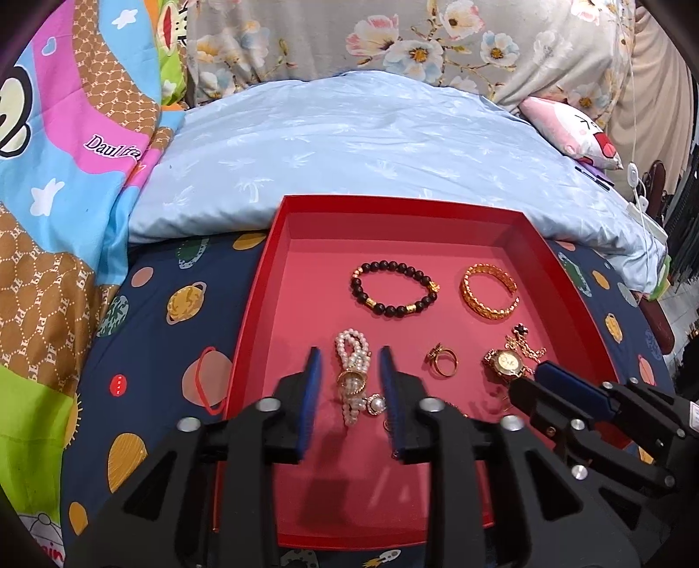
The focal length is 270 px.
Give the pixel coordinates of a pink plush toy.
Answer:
(572, 131)

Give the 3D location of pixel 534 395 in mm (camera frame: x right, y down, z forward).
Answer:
(91, 55, 100)

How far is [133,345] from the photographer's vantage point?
168mm

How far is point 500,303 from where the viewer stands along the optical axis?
208mm

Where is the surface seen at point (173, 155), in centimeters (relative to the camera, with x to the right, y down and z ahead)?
(-27.8, -20.2, 32.1)

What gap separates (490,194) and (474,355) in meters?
0.202

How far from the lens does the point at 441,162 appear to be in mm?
327

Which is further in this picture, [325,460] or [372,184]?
[372,184]

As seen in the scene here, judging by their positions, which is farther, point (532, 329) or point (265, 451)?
point (532, 329)

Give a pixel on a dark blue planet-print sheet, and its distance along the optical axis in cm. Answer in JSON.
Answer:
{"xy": [166, 350], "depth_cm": 16.9}

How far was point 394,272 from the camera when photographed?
0.228 meters

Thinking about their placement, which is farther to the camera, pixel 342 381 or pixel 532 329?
pixel 532 329

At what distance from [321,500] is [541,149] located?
900 millimetres

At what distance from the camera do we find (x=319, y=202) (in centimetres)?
22.5

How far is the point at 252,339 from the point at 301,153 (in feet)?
0.872

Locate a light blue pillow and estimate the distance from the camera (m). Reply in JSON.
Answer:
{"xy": [350, 144], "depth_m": 0.345}

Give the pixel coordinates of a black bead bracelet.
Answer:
(393,290)

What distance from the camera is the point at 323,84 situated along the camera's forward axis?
70.8 cm

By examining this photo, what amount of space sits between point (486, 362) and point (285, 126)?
45.8 centimetres

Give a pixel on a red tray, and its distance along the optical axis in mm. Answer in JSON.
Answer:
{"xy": [279, 244], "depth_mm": 207}

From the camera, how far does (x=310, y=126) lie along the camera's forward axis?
0.399 m

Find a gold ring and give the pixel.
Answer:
(441, 360)

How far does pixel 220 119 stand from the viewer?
1.521ft
